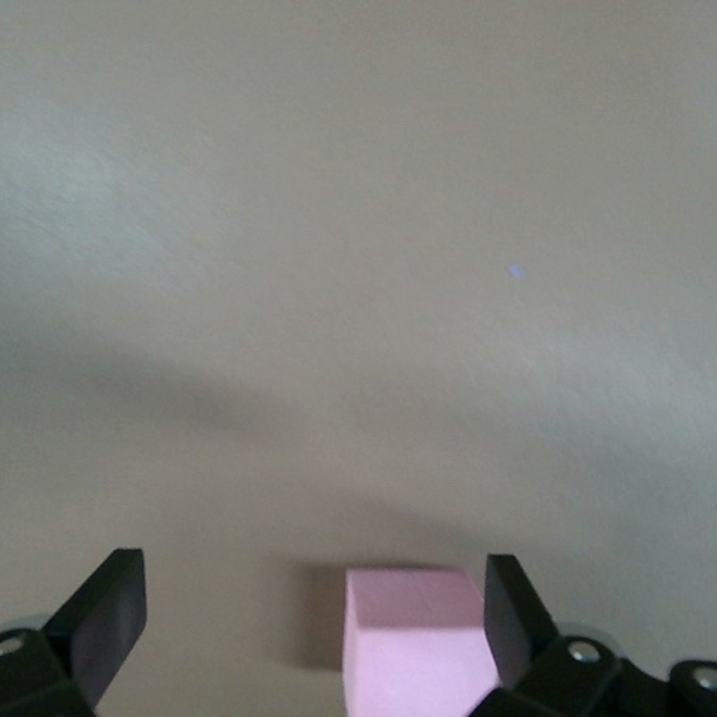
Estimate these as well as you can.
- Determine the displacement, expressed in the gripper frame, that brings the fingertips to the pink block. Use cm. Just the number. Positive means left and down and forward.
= (-3.9, 7.4, 8.1)
